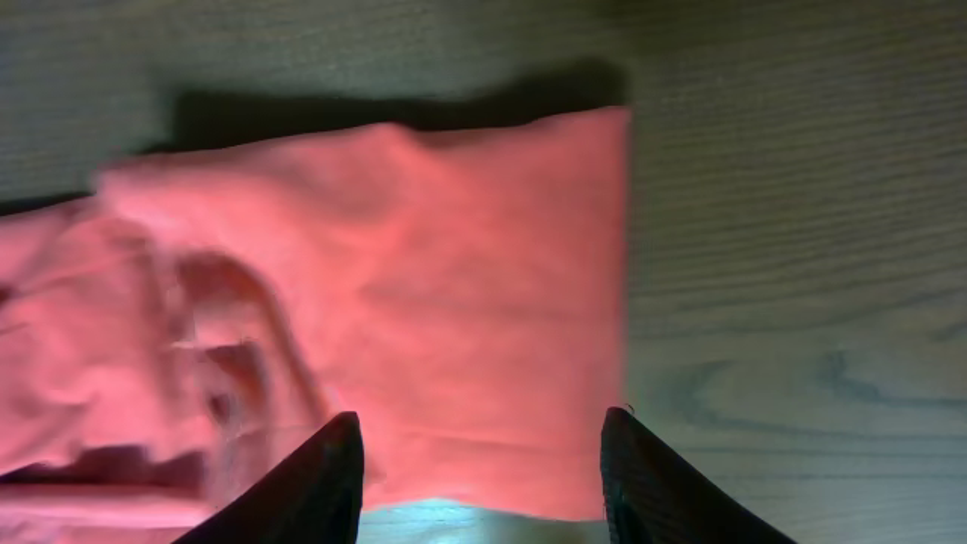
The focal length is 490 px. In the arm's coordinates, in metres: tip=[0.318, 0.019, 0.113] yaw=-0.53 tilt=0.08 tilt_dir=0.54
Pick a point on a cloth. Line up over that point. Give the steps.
Cloth: at (290, 280)
Where the gripper would land: (469, 254)
Error right in the picture ≈ -0.076 m
Error up in the picture ≈ -0.011 m
Picture right, in the arm's axes = (cos(yaw), sin(yaw)) = (cos(-0.53), sin(-0.53)) = (0.863, -0.506)
Picture up, in the arm's axes = (-sin(yaw), cos(yaw)) = (0.506, 0.863)
Move = error right * picture right + error up * picture up = -0.076 * (0.863, -0.506) + (-0.011) * (0.506, 0.863) = (-0.071, 0.029) m
Goal = tip + move = (0.318, 0.019) + (-0.071, 0.029) = (0.247, 0.048) m
Length of the move = sqrt((-0.071)^2 + 0.029^2) = 0.077 m
Lined up before moving (within 0.02 m)? 0.077 >= 0.02, so no
